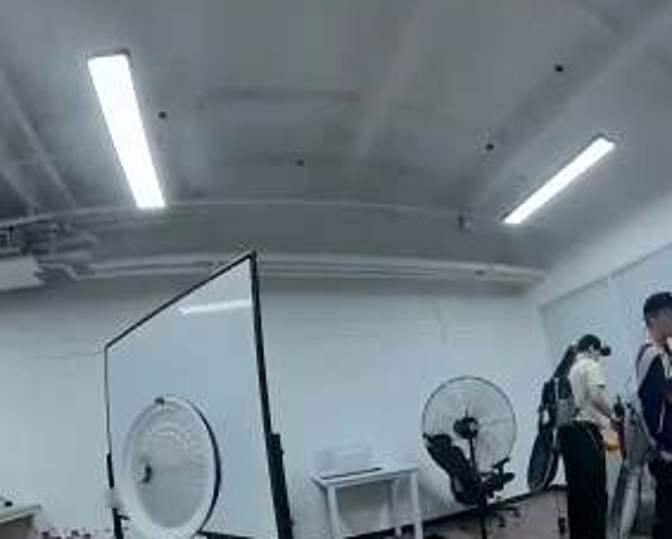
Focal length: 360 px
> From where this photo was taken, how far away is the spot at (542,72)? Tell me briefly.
The range from the camera to the spot at (542,72) is 280.7 centimeters.
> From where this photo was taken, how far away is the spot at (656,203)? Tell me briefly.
The range from the camera to the spot at (656,203) is 281.5 centimeters.
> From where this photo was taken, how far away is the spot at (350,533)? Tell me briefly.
The range from the camera to the spot at (350,533) is 270.1 centimeters.
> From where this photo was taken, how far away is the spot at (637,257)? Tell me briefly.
The range from the camera to the spot at (637,257) is 295.3 centimeters.
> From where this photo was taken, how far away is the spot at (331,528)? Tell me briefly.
The range from the camera to the spot at (331,528) is 253.2 centimeters.
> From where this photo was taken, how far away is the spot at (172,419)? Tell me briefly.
The range from the camera to the spot at (172,419) is 56.9 centimeters.
